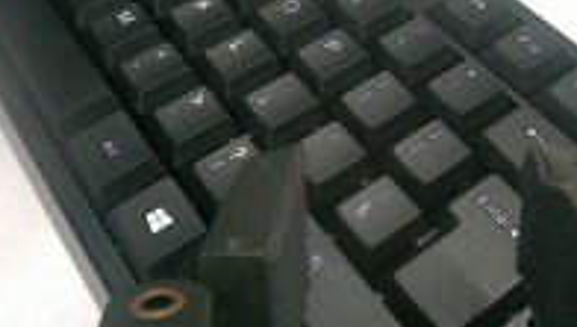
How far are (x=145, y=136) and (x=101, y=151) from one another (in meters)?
0.012

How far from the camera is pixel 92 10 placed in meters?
0.181

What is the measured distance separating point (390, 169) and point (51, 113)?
0.273ft

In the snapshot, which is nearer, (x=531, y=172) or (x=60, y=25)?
(x=531, y=172)

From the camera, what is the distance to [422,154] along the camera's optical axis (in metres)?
0.141

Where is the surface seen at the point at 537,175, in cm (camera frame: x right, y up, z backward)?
(3.6, -0.2, -8.9)

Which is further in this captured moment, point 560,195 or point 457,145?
point 457,145

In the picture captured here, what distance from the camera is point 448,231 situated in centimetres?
13.2

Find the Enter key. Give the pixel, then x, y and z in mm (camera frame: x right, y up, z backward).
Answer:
[493, 210], at (43, -10, -131)

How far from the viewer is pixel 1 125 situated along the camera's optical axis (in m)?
0.184

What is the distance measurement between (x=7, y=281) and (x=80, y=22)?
71mm

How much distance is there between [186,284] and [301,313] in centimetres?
2.1

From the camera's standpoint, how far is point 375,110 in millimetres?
149

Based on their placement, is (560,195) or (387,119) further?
(387,119)

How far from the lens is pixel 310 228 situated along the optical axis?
0.135 metres

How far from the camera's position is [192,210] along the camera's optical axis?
14.1cm

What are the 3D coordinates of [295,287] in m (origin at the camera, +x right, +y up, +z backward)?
(0.001, -0.016, -0.086)

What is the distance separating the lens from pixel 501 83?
15.6 centimetres
